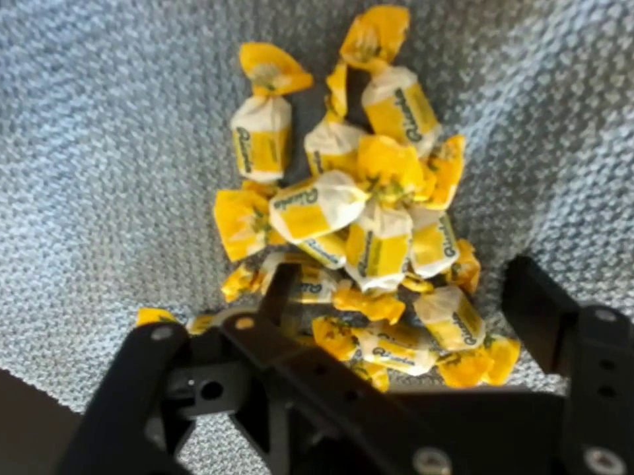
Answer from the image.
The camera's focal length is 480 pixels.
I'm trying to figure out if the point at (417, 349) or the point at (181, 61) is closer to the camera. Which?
The point at (181, 61)

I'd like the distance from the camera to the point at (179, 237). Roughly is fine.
Roughly 17 centimetres

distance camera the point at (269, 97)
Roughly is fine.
Roughly 13 centimetres

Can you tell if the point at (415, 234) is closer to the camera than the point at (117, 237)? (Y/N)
Y

